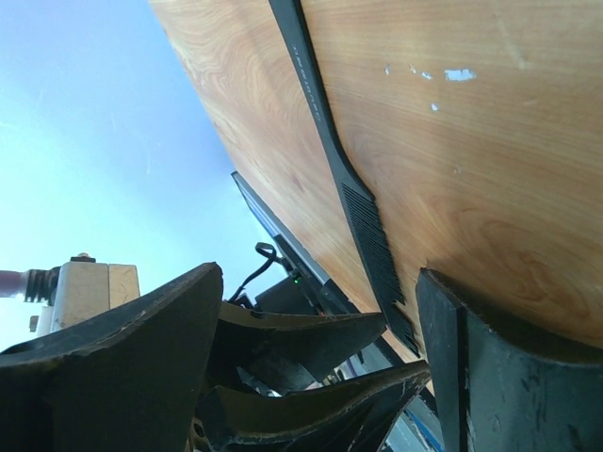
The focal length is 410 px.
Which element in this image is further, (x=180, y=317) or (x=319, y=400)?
(x=319, y=400)

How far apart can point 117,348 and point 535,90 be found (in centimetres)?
9.0

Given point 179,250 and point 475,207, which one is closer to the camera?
point 475,207

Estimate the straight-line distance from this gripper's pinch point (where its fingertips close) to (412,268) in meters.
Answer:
0.041

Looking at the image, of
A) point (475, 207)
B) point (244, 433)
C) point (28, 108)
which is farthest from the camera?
point (28, 108)

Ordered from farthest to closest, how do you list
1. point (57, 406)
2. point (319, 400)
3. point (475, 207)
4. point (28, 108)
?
point (28, 108) > point (319, 400) > point (475, 207) > point (57, 406)

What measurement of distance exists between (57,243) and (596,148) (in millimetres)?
726

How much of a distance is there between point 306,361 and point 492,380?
0.163 m

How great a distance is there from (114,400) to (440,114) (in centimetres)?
9.1

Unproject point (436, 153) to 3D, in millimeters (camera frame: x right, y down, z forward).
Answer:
(35, -19, 101)

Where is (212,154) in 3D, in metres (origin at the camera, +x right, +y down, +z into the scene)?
(-0.145, -0.117, 0.680)

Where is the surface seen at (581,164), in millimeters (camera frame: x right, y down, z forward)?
(46, -10, 63)

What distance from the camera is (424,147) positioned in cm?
10.5

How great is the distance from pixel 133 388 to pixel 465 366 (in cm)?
7.4

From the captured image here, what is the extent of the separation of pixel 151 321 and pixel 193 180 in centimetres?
61.6

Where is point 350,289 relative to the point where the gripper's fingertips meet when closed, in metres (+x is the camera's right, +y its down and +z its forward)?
(0.031, 0.031, 0.158)

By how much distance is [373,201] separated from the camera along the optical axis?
16.0 centimetres

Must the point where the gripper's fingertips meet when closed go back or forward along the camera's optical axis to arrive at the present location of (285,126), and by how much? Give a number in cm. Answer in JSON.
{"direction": "forward", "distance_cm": 7.3}

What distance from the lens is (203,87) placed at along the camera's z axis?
44.5 centimetres

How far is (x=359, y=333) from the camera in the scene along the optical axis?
0.237 metres

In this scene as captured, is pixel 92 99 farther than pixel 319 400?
Yes

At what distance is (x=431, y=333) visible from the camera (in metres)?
0.124

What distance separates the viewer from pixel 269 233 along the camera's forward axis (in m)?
0.592

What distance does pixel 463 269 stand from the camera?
121 millimetres

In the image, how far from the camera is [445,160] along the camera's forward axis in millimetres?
99

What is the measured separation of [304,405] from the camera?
0.559ft

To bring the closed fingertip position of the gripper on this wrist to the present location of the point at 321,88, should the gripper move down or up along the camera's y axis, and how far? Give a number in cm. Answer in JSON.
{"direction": "up", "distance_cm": 6.6}
